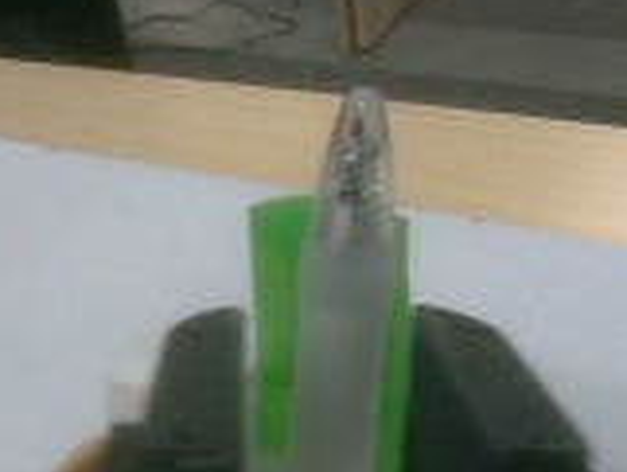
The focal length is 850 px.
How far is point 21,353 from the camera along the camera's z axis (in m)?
0.285

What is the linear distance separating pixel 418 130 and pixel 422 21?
158.0cm

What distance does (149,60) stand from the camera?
6.382 feet

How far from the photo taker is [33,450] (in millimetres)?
251

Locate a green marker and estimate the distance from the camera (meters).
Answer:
(274,267), 0.095 meters

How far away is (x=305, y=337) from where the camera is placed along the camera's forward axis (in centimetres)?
8.4

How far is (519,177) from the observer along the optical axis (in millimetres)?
355

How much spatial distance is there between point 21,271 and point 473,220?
17.1 cm

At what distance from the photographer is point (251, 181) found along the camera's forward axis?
34.6 cm

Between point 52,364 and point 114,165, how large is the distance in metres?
0.116

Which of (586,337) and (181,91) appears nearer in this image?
(586,337)

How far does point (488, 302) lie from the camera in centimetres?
27.5

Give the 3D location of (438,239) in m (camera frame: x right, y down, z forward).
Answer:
(0.043, 0.002, 0.302)

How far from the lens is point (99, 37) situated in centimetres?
134.1

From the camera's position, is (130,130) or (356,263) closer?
(356,263)

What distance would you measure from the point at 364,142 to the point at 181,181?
0.283 meters

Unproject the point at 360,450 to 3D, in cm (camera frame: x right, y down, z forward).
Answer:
(0.5, 2.3, 8.9)

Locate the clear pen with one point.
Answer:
(344, 337)

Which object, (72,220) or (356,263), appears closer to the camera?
(356,263)
